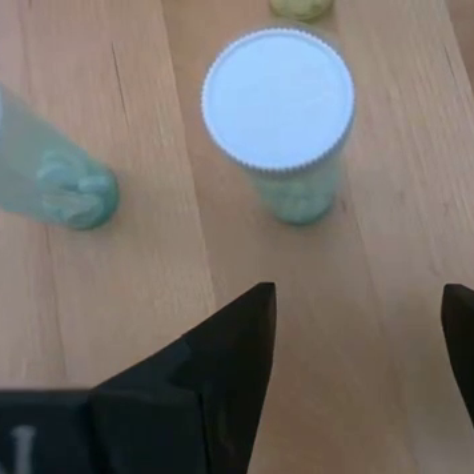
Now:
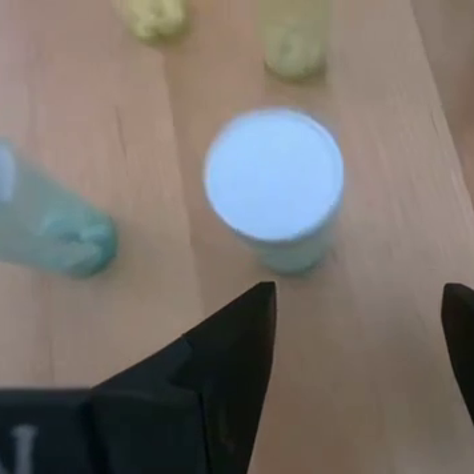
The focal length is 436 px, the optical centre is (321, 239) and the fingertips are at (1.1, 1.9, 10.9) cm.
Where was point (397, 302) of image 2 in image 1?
[411, 260]
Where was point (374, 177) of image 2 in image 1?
[386, 123]
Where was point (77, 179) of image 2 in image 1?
[76, 128]
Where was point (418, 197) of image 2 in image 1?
[434, 145]
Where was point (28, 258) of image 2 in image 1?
[25, 206]
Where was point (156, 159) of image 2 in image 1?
[156, 106]
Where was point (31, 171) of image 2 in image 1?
[17, 105]
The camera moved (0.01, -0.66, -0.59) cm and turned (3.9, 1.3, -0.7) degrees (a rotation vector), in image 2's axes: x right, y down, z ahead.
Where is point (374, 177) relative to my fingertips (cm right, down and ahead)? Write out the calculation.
Same point in image 1: (386, 123)
Lens distortion: small
Without the rotation = (386, 123) rotated by (-3.9, -1.3, 0.7) degrees = (376, 155)
Parallax in y = 155 − 177 = -22 px
Pixels from centre = 155 − 239 = -84 px
Depth = (focal length × move down − pixels from centre × move ahead) / parallax = (436 × (-0.66) − (-84) × (-0.59)) / (-22) = (-287.76 − 49.56) / (-22) = -337.32 / (-22) = 15.3 cm
Right of the camera = (x − centre x) × depth / focal length = (374 − 321) × 15.3 / 436 = 1.9 cm
Down from the camera = (y − centre y) × depth / focal length = (177 − 239) × 15.3 / 436 = -2.2 cm
From the fingertips = (right, down, depth) − fingertips = (1.9, -2.2, 15.3) − (1.1, 1.9, 10.9) = (0.8, -4.1, 4.4) cm
Between the fingers? no
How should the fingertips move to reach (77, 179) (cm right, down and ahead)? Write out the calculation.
Same point in image 1: (76, 128)
Lens distortion: small
Without the rotation = (76, 128) rotated by (-3.9, -1.3, 0.7) degrees = (68, 155)
Parallax in y = 155 − 179 = -24 px
Pixels from centre = 155 − 239 = -84 px
Depth = (focal length × move down − pixels from centre × move ahead) / parallax = (436 × (-0.66) − (-84) × (-0.59)) / (-24) = (-287.76 − 49.56) / (-24) = -337.32 / (-24) = 14.1 cm
Right of the camera = (x − centre x) × depth / focal length = (77 − 321) × 14.1 / 436 = -7.9 cm
Down from the camera = (y − centre y) × depth / focal length = (179 − 239) × 14.1 / 436 = -1.9 cm
From the fingertips = (right, down, depth) − fingertips = (-7.9, -1.9, 14.1) − (1.1, 1.9, 10.9) = (-9.0, -3.8, 3.2) cm
Between the fingers? no
